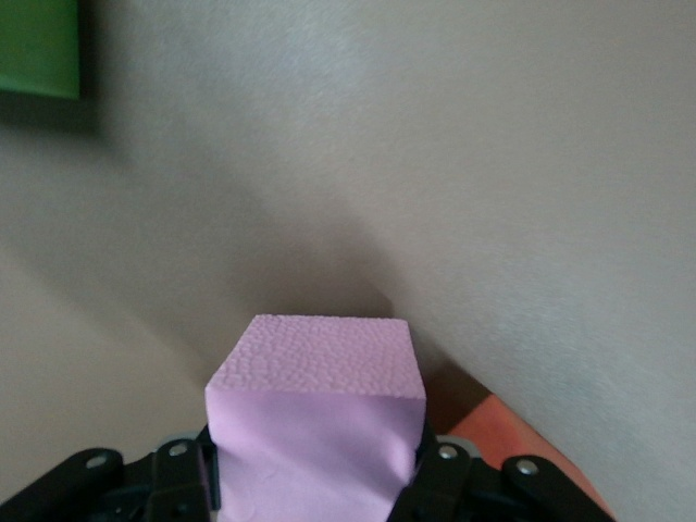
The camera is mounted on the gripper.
> In terms of distance from the camera, by what margin does the surface at <65, 312> exceed the surface at <408, 26> (m)?
0.030 metres.
> How far is it from the surface at <401, 500> over to the surface at <269, 27> (m)?
~0.158 metres
> Please tell me the depth of the surface at <380, 21> as seen from the camera. Measure in m.
That's 0.152 metres.
> When you look at this photo, can you tell me which of the two, the surface at <401, 500> or the surface at <622, 288>, is positioned farther away from the camera that took it?
The surface at <622, 288> is more distant.
> How far away from the viewer does the surface at <269, 27> sit (m)?
Its depth is about 0.154 metres.
> From this vantage point, how far off is the surface at <17, 153> (m)?
Maybe 0.168 metres.
> Work out how far the surface at <380, 21> is from the surface at <622, 288>. Measure in m.
That's roughly 0.141 metres.
> How far does the surface at <17, 153> sit from the surface at <65, 312> (m)?
Around 0.068 metres.
